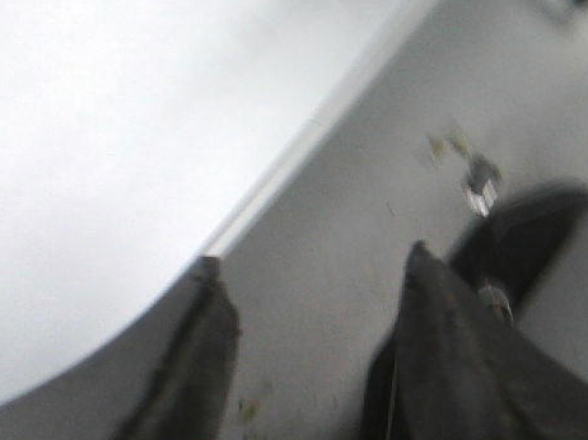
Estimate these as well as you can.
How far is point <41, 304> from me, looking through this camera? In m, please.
I'd estimate 0.325 m.
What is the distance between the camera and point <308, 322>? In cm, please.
110.6 cm from the camera.
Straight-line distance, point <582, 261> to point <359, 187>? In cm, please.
That's roughly 41.3 cm.
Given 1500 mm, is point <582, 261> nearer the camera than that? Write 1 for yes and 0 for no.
1
